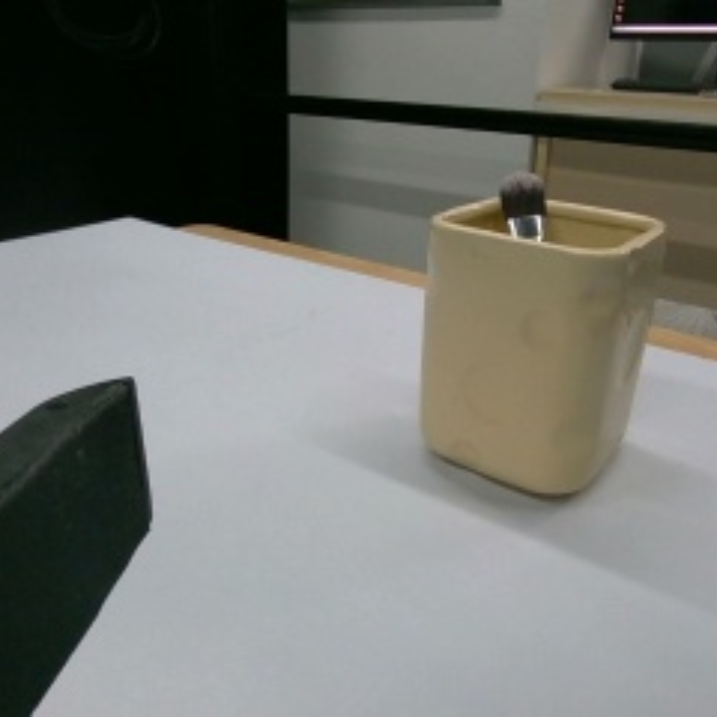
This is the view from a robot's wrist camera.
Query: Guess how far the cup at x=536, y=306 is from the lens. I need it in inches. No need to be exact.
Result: 9 inches
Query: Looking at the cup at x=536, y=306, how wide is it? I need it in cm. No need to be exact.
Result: 9 centimeters
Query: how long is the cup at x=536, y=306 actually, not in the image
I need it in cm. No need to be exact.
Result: 13 centimeters
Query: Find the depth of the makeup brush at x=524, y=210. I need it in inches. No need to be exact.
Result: 12 inches
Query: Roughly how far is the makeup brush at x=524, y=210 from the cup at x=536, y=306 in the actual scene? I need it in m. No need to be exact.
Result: 0.08 meters
